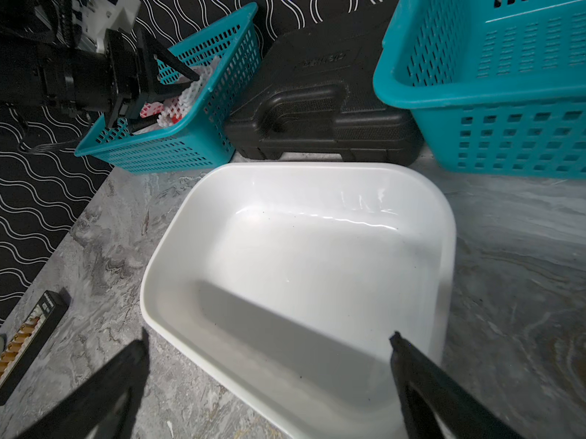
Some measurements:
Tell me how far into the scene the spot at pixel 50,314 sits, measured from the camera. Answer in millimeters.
Somewhere near 360 mm.
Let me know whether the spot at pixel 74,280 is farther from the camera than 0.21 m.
Yes.
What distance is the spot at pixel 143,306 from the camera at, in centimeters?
Depth: 21.2 cm.
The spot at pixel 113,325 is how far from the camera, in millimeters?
Around 312 mm.
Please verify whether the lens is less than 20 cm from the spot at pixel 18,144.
No.
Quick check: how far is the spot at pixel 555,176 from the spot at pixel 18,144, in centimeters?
About 84.5 cm apart.
